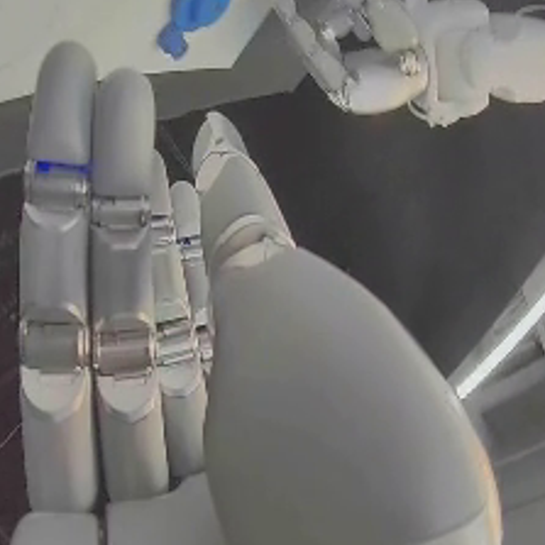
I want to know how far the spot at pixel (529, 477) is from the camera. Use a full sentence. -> In this image, the depth of the spot at pixel (529, 477) is roughly 192.7 centimeters.
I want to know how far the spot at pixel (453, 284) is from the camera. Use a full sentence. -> In this image, the depth of the spot at pixel (453, 284) is roughly 101.7 centimeters.
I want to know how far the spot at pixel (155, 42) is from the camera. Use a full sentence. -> In this image, the depth of the spot at pixel (155, 42) is roughly 24.0 centimeters.
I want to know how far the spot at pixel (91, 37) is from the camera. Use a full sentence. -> In this image, the depth of the spot at pixel (91, 37) is roughly 18.1 centimeters.
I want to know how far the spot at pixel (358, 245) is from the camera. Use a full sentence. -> In this image, the depth of the spot at pixel (358, 245) is roughly 102.0 centimeters.
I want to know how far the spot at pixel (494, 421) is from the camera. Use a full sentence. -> In this image, the depth of the spot at pixel (494, 421) is roughly 241.3 centimeters.
